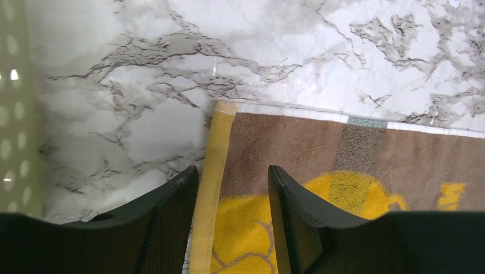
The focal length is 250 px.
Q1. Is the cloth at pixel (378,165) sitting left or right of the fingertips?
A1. Right.

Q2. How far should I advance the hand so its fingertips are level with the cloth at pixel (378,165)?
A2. 49 mm.

